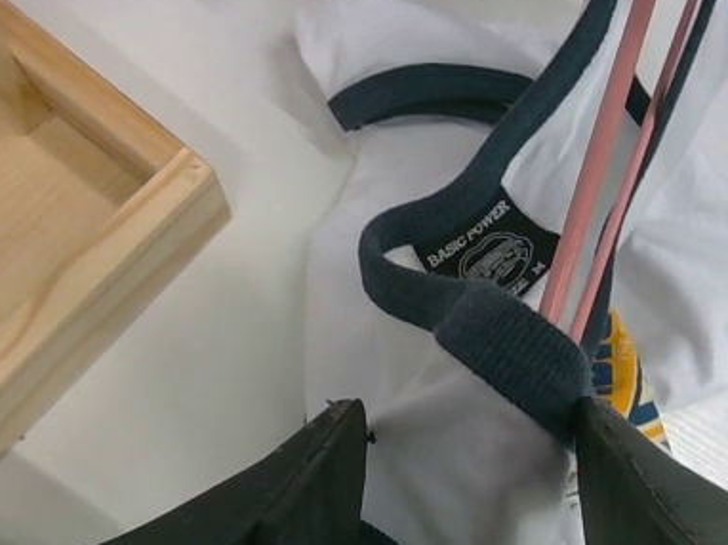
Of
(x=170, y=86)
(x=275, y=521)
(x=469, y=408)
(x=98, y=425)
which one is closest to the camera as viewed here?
(x=275, y=521)

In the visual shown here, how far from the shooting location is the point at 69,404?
33.6 centimetres

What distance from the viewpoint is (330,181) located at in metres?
0.371

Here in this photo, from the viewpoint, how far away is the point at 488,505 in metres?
0.145

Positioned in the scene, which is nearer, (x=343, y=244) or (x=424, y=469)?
(x=424, y=469)

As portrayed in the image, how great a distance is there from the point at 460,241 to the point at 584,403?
0.105m

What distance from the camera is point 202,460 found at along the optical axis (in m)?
0.329

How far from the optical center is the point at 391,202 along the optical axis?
12.93 inches

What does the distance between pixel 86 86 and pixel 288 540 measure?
277mm

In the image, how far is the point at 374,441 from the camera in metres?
0.160

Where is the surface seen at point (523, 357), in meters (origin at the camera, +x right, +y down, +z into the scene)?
(0.031, 0.017, 0.143)

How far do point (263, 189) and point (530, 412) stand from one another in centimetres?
24.9

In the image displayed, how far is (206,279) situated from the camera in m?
0.354

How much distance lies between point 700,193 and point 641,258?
42mm

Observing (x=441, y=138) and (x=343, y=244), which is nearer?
(x=343, y=244)

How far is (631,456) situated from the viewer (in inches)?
4.08

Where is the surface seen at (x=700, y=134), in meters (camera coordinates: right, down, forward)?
(0.180, -0.075, 0.385)
